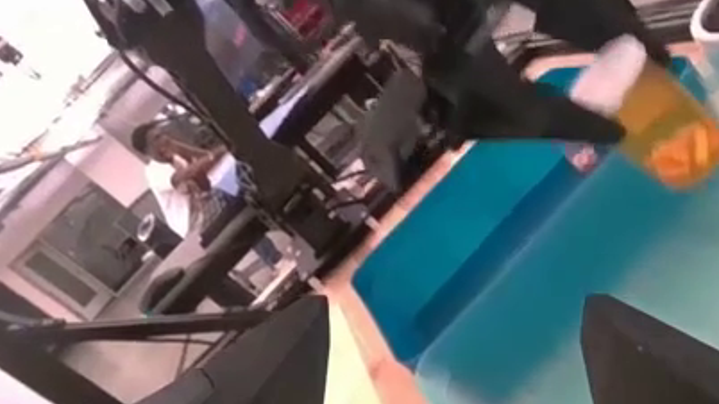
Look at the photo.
Give the two-axis move, ignoring depth, that centers the gripper on the medicine bottle @ (660, 118). I need it in inches.
4.2 inches right and 0.4 inches up should do it.

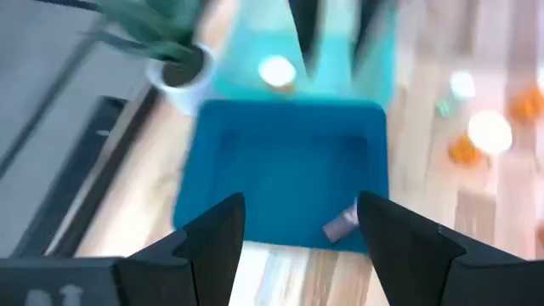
Give the two-axis move, ignoring depth, that centers the gripper on the white cap. I need it in inches.
0.3 inches left and 1.3 inches up should do it.

